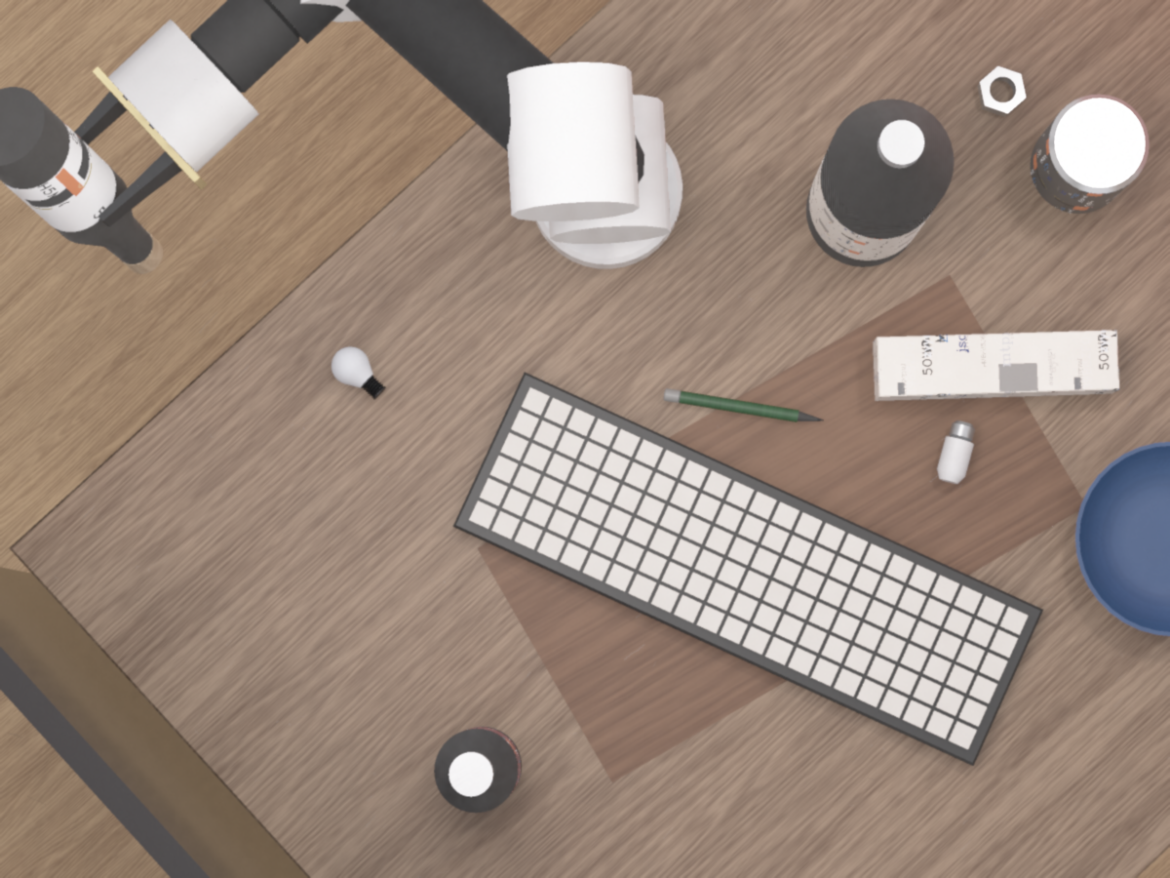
[request] Can you tell how far the plug at (956, 453) is from the camera (metres)? No need to be exact. Just the number.
[reply] 2.4
[request] For point (57, 337) and the box at (995, 365), whose distance to the camera is larger?
[reply] point (57, 337)
[request] What depth would a depth sensor at the camera report for point (582, 625) (metres)? No need to be exact. Just the number.
[reply] 2.4
[request] i need the depth for point (522, 506)
Give it in metres. No need to be exact. Just the number.
[reply] 2.4
[request] So how far away from us is the bottle at (878, 181) in this picture (metres)? No need to be exact. Just the number.
[reply] 2.2
[request] Please compute the straight-line distance between the bottle at (878, 181) and the plug at (956, 453). Give it in metres. No need to be exact. Just the number.
[reply] 0.3
